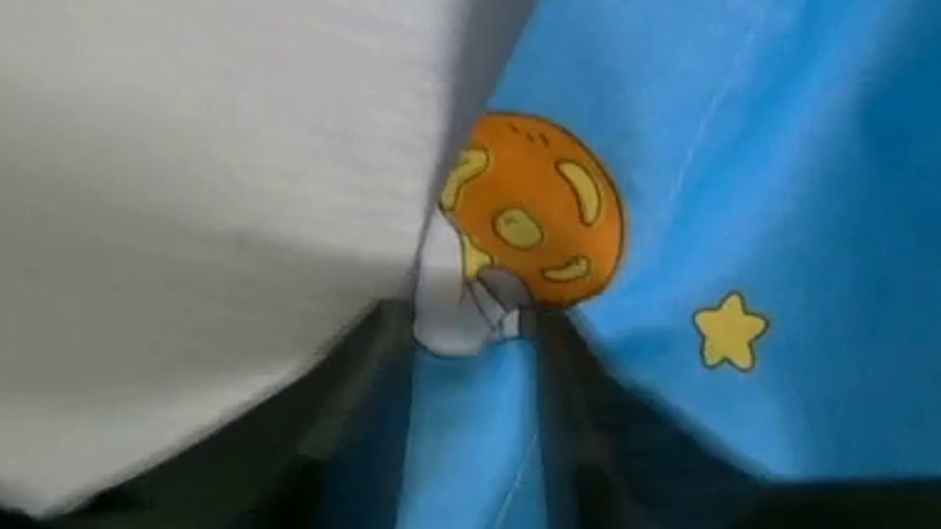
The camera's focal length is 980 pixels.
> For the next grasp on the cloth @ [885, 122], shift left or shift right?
Right, that's it.
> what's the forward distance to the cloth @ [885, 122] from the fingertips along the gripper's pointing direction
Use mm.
The cloth @ [885, 122] is 22 millimetres ahead.
